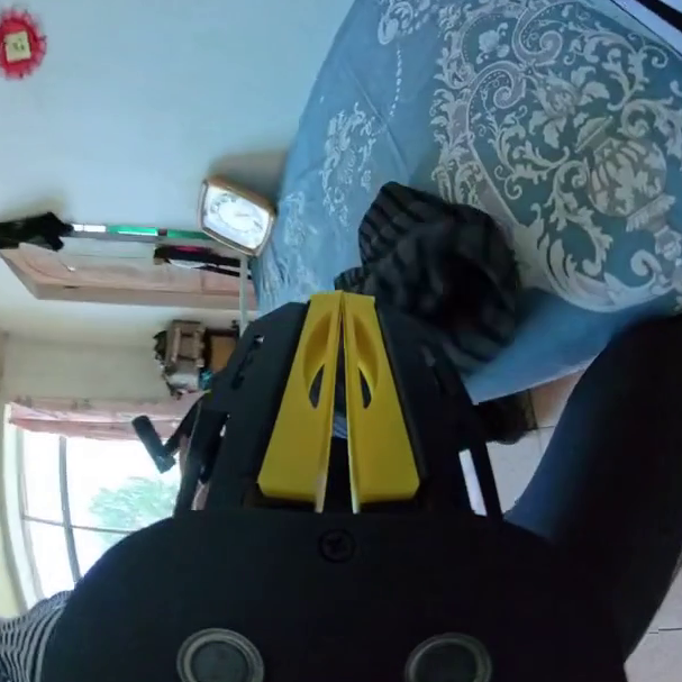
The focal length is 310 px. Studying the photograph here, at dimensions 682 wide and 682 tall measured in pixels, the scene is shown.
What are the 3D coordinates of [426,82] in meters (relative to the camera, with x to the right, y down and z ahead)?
(0.126, -0.369, 0.349)

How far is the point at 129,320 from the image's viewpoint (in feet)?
7.636

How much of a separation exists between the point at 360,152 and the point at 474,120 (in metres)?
0.318

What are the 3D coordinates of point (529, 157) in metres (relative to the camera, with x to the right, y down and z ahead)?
(0.176, -0.164, 0.228)

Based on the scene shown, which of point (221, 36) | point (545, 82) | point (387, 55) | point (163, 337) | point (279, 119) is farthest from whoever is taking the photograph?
point (163, 337)

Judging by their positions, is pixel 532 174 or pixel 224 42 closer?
pixel 532 174

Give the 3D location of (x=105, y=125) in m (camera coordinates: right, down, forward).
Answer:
(-0.828, -0.717, 0.739)

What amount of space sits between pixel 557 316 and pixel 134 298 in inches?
101.38

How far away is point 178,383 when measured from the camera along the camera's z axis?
2.477 metres

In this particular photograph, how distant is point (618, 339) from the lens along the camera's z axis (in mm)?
188

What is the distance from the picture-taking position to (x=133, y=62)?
0.564 m

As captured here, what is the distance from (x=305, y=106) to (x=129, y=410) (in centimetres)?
308.1

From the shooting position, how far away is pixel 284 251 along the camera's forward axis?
1073 mm

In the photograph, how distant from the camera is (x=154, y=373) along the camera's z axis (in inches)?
110.70

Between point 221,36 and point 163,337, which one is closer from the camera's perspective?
point 221,36

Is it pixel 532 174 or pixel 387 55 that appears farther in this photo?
pixel 387 55

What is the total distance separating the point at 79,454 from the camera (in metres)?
2.521

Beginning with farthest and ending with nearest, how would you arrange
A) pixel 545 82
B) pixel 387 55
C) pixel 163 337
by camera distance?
pixel 163 337, pixel 387 55, pixel 545 82

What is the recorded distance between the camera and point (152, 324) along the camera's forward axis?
243.4 centimetres

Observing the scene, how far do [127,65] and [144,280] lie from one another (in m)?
1.615

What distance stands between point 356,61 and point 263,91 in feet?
1.355

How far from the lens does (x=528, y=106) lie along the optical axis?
0.216 m

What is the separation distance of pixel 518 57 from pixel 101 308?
108.78 inches
